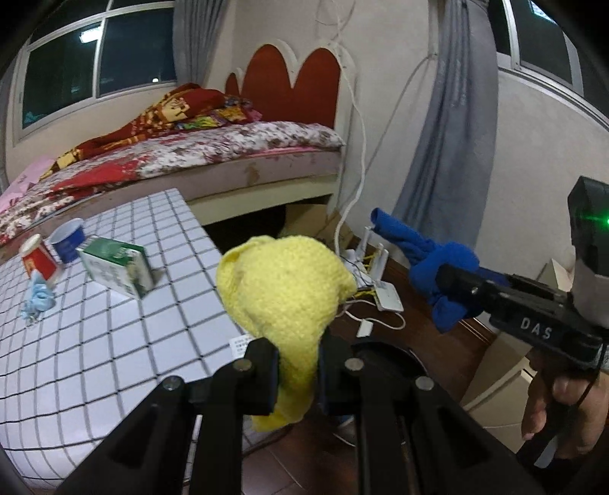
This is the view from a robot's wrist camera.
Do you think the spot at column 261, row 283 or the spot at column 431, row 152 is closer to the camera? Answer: spot at column 261, row 283
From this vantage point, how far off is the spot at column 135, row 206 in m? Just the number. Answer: 0.426
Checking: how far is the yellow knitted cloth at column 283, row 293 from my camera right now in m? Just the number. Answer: 0.082
